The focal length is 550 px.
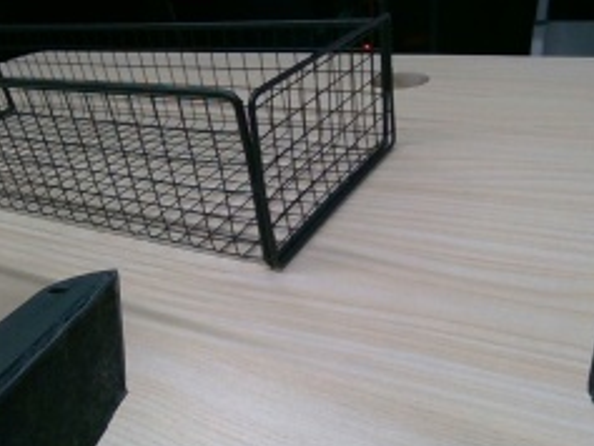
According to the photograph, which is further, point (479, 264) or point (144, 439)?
point (479, 264)

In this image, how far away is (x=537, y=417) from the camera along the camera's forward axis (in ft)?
0.508

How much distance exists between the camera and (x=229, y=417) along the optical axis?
6.64 inches

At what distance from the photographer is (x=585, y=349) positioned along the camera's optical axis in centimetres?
17.5

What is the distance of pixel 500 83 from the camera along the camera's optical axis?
16.41 inches

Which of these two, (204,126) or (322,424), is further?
(204,126)

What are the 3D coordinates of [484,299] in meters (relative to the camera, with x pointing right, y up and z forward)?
(0.071, -0.029, 0.204)

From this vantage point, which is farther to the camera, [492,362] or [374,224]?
[374,224]

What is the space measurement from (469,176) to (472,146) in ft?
0.134

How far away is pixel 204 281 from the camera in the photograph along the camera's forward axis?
0.235 m

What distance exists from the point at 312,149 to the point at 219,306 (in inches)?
6.17

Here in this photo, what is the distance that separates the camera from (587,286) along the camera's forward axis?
0.202 metres

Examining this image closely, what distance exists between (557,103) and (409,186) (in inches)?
6.01

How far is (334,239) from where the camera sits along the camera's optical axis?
254 millimetres

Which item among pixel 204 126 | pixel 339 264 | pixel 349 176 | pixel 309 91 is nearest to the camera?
pixel 339 264

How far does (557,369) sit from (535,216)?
9.7cm

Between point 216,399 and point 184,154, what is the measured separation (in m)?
0.220

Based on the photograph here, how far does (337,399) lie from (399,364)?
0.084 feet

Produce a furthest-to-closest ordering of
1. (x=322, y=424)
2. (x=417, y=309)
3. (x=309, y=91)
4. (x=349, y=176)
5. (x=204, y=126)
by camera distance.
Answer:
(x=309, y=91) > (x=204, y=126) > (x=349, y=176) > (x=417, y=309) > (x=322, y=424)

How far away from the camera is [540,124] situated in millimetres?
341

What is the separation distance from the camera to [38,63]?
0.702 m

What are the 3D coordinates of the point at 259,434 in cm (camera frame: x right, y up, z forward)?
(-1.1, -6.4, 16.2)

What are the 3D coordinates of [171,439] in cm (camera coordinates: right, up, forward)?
(-3.8, -6.7, 16.4)
